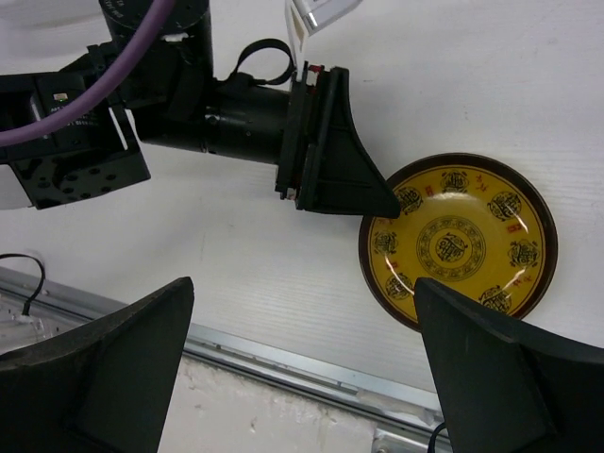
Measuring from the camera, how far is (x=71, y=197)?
24.0 centimetres

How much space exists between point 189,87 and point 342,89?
0.304 feet

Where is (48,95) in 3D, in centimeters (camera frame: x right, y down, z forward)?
(-14.6, -7.6, 20.8)

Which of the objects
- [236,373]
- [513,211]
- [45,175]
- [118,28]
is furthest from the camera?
[236,373]

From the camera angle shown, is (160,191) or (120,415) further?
(160,191)

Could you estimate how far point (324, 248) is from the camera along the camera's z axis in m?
0.361

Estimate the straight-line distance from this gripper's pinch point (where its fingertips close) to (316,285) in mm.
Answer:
216

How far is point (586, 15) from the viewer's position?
28.1 centimetres

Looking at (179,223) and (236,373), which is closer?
(236,373)

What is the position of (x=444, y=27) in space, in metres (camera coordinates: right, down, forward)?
(0.122, -0.178, 0.325)

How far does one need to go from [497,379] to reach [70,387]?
0.092 metres

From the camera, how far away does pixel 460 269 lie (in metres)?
0.305

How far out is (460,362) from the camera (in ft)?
0.349

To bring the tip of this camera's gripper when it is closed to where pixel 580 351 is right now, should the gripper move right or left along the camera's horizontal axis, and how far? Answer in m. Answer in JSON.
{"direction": "right", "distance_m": 0.056}

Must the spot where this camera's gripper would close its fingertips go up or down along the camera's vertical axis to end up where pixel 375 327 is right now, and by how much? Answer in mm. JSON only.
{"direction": "down", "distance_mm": 66}

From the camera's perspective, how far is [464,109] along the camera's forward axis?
31.4 cm

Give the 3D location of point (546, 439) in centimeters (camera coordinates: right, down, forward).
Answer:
(4.6, 4.0, 7.0)

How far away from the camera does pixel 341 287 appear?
13.82 inches

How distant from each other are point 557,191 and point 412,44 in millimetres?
177

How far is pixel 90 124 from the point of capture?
21.6 cm

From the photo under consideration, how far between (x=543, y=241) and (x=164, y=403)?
0.278m

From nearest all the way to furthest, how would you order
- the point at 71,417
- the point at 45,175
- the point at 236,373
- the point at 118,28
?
the point at 71,417 < the point at 118,28 < the point at 45,175 < the point at 236,373

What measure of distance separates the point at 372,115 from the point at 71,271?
1.511 feet

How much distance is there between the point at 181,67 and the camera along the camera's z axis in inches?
8.22

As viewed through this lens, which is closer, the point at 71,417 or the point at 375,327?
the point at 71,417

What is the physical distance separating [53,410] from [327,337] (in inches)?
11.92

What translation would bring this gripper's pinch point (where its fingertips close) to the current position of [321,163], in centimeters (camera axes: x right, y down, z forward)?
(1.1, -6.5, 8.9)
